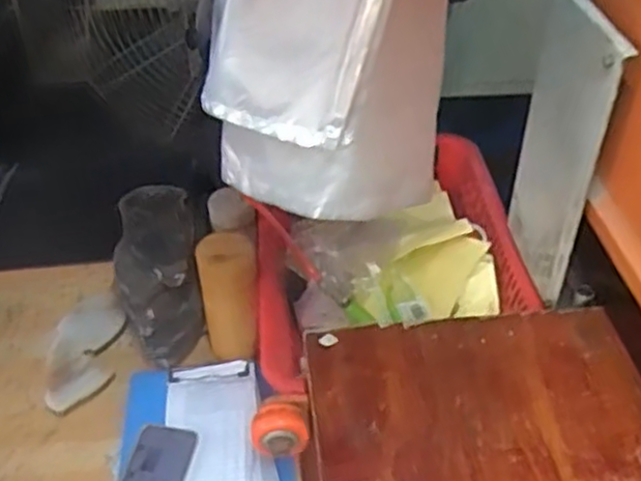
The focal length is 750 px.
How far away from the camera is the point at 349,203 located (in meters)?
0.659

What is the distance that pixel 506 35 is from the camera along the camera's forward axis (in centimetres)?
137.4

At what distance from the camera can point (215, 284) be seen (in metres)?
1.011

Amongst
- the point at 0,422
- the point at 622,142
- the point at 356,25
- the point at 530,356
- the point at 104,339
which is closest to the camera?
the point at 356,25

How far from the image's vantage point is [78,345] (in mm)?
1113

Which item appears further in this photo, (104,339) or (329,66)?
(104,339)

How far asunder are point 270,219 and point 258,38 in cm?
54.7

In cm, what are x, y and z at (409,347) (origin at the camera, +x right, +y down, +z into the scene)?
(9.5, 11.7, 84.3)

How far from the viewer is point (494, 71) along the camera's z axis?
1.419 metres

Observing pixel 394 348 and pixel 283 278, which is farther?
pixel 283 278

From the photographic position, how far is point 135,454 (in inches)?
38.32

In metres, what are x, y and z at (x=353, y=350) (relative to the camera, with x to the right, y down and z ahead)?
(0.035, 0.122, 0.845)

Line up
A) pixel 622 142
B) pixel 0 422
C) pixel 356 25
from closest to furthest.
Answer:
pixel 356 25
pixel 622 142
pixel 0 422

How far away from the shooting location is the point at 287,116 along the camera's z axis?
1.924 ft

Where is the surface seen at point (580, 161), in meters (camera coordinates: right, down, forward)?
(0.268, -0.083, 0.819)

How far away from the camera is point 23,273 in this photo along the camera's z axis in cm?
123.9

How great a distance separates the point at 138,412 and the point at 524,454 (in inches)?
20.66

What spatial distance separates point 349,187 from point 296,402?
0.289 m

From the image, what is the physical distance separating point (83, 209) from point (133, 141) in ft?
1.091

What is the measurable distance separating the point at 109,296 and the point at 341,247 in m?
0.396

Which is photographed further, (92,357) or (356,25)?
(92,357)

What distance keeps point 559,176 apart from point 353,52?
1.337 feet

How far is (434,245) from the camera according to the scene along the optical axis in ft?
3.703
